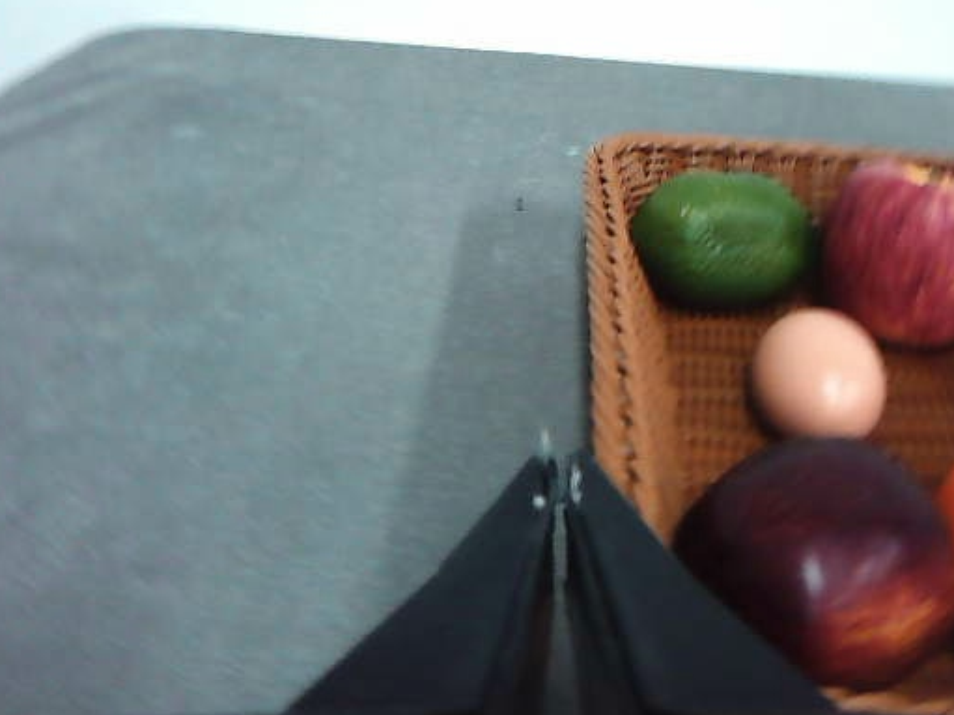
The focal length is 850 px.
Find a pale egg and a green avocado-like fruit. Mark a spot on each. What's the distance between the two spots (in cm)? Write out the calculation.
Pale egg: at (820, 376), depth: about 28.4 cm
Green avocado-like fruit: at (719, 236), depth: about 34.6 cm
Difference across the image: about 5.5 cm
Depth difference = 34.6 - 28.4 = 6.2 cm
Straight-line distance = sqrt(difference across the image^2 + depth difference^2) = sqrt(5.5^2 + 6.2^2) = 8.3 cm
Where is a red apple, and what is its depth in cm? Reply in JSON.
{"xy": [915, 252], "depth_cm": 32.8}
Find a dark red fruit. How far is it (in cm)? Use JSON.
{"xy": [824, 555], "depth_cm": 19.3}
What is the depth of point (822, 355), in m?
0.290
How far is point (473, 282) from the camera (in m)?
0.402
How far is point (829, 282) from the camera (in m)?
0.362
